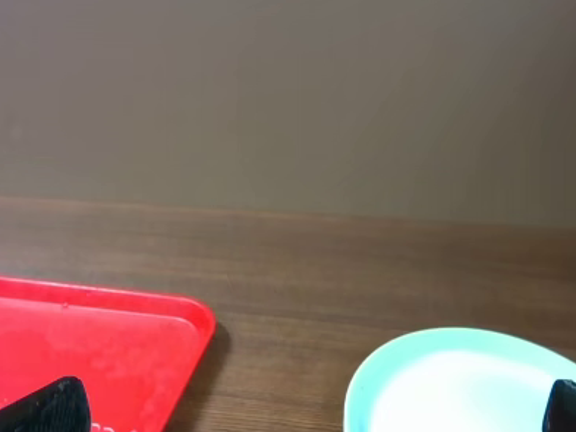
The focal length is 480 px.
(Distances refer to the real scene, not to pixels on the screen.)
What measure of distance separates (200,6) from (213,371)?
0.405m

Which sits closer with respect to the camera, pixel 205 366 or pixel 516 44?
pixel 205 366

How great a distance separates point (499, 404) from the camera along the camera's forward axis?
1.041 ft

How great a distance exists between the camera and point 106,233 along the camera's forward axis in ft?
1.884

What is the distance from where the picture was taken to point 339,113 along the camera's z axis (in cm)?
57.7

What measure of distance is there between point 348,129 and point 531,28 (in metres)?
0.230

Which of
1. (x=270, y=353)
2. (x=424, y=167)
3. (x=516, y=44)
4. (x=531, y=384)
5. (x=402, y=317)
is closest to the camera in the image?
(x=531, y=384)

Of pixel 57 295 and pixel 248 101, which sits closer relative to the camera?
pixel 57 295

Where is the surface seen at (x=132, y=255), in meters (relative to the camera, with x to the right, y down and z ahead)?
(-0.167, 0.043, 0.525)

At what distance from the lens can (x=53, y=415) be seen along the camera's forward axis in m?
0.084

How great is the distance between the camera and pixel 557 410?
86 millimetres

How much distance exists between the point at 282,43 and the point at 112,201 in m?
0.315

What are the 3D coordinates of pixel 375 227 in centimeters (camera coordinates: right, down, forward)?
(11.1, 1.5, 59.3)

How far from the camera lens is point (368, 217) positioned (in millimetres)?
621

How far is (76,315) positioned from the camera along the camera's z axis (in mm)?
423

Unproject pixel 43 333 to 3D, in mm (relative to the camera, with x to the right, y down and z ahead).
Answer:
(-201, 97, 400)

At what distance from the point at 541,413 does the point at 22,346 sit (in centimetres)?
39.2

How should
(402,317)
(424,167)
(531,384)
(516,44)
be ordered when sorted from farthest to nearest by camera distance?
(424,167) > (516,44) > (402,317) > (531,384)

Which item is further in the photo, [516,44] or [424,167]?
[424,167]

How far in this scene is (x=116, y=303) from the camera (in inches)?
16.97

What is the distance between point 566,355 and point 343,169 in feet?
1.083

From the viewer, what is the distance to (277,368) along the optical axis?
1.191 feet

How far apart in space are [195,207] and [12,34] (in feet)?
0.982
